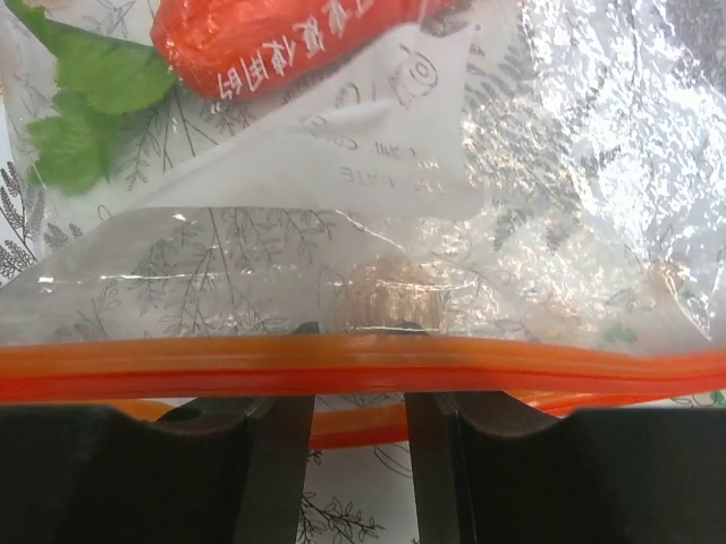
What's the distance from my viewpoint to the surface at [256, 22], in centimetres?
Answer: 14.2 cm
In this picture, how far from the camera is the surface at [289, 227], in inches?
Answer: 6.2 in
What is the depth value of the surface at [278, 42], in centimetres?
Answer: 14.6 cm
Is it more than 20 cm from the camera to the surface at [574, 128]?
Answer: no
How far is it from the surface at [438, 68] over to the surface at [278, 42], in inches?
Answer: 2.2 in
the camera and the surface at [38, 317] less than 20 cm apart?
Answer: yes
